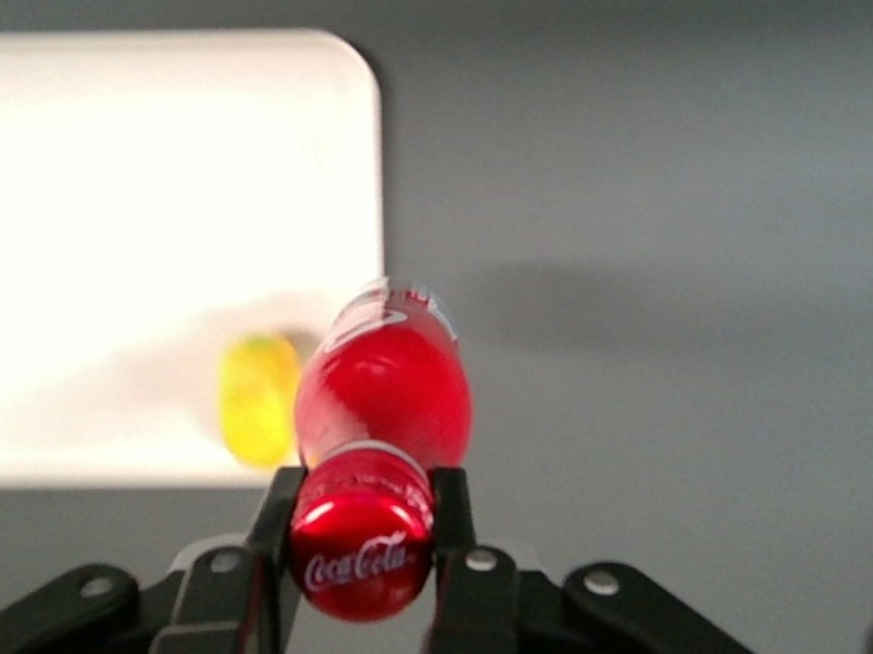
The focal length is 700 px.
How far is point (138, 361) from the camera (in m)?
0.422
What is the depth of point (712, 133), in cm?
40.0
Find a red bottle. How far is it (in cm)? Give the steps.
Location: (383, 397)
Edges: (299, 447), (462, 453)
Apparent span = sqrt((462 - 299)**2 + (453 - 447)**2) = 163 px
True span ~ 4.1 cm
Depth = focal length * true span / apparent span = 700 * 4.1 / 163 = 17.6 cm
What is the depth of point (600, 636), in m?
0.094
